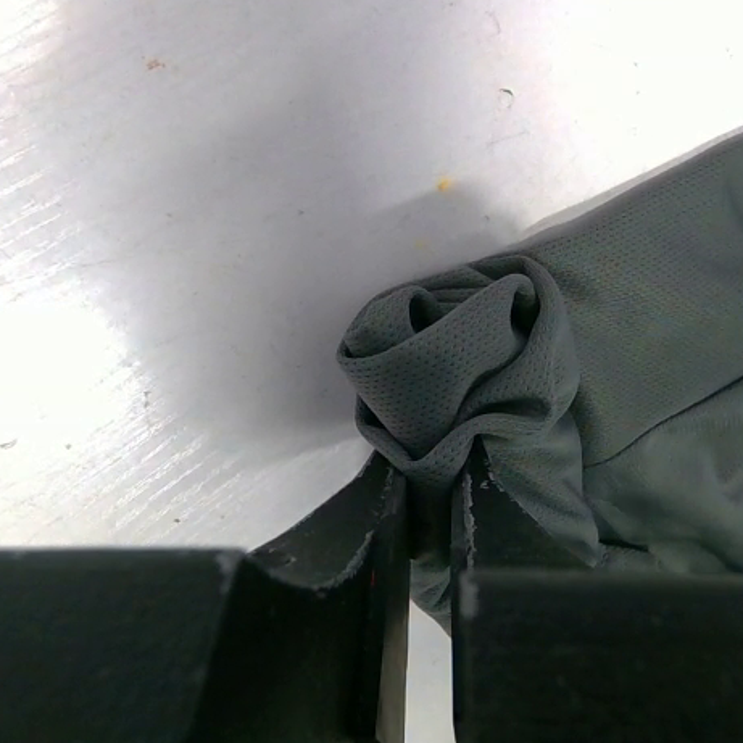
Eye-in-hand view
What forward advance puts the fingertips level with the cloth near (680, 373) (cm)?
About 3.5 cm.
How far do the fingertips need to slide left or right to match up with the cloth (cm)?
Right 6.8 cm.
